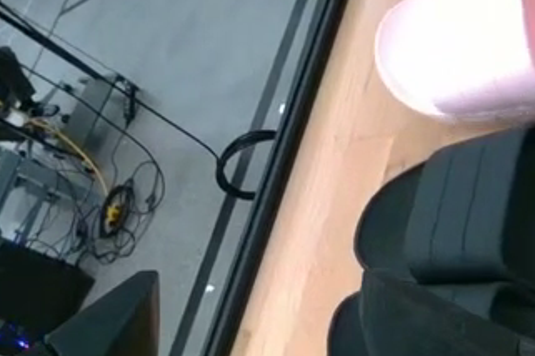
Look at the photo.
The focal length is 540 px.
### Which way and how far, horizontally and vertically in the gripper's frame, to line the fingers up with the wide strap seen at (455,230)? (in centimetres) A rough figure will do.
Right by 12 centimetres; down by 6 centimetres

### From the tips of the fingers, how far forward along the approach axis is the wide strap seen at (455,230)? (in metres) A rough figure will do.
0.17 metres

